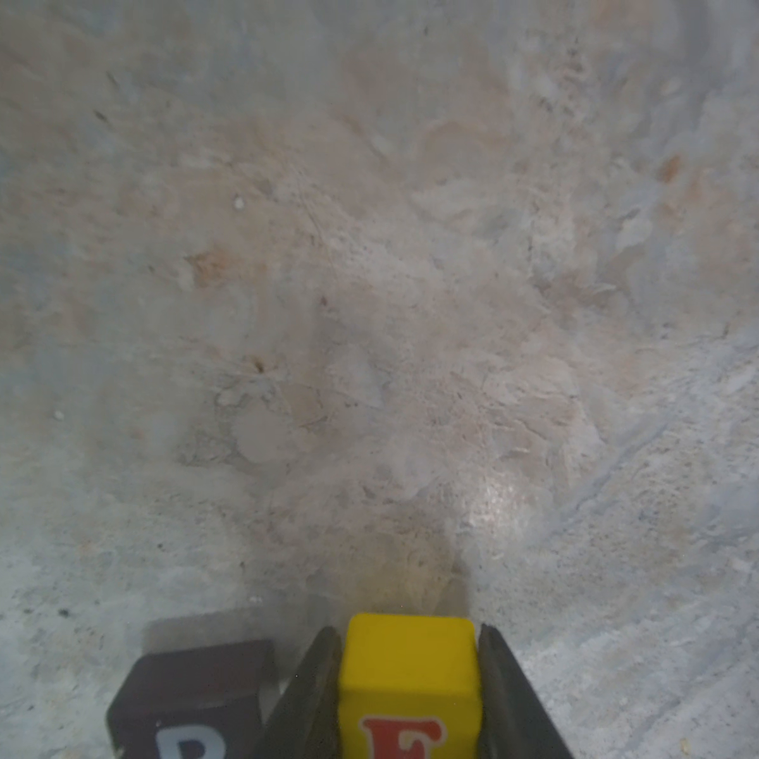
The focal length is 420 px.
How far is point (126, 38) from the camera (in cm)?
6.9
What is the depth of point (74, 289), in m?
0.076
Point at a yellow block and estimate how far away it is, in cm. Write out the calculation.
Pixel: (407, 678)
Edge pixels: (339, 686), (479, 686)
Size in pixels = 479 - 339 = 140 px
Physical size ~ 2.5 cm
Distance = focal length * physical size / size in pixels = 420 * 2.5 / 140 = 7.5 cm
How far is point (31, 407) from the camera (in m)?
0.080
